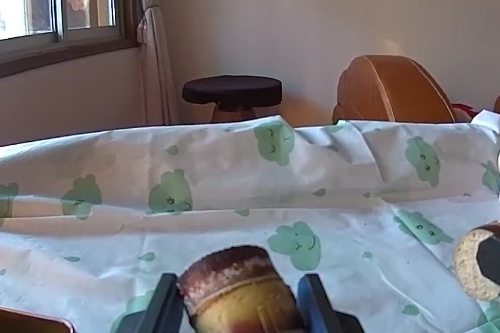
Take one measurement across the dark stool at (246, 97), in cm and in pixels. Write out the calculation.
True size ~ 56.1 cm
Edge pixels: (184, 101), (282, 96)
Size in the image = sqrt((282 - 184)**2 + (101 - 96)**2) = 98 px
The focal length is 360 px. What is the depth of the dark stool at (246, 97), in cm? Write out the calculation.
Depth = focal length * true size / size in the image = 360 * 56.1 / 98 = 206.1 cm
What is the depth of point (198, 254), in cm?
28.6
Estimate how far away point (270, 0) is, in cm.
216.9
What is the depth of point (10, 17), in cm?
121.5
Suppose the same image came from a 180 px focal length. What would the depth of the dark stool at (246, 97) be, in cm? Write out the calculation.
Depth = focal length * true size / size in the image = 180 * 56.1 / 98 = 103.0 cm
